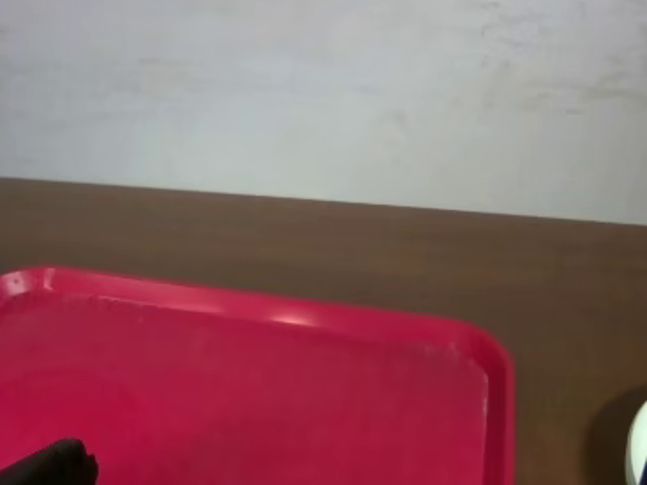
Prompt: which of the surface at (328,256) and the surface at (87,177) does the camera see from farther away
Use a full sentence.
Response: Measured from the camera, the farther of the surface at (328,256) and the surface at (87,177) is the surface at (87,177).

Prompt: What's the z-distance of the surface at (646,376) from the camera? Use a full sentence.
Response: From where the picture was taken, the surface at (646,376) is about 14.5 in away.

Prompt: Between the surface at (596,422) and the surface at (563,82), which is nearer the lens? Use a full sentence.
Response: Comparing how far the surface at (563,82) and the surface at (596,422) are from the camera, the nearer is the surface at (596,422).

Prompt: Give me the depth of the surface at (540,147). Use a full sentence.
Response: In camera coordinates, the surface at (540,147) has a depth of 22.3 in.

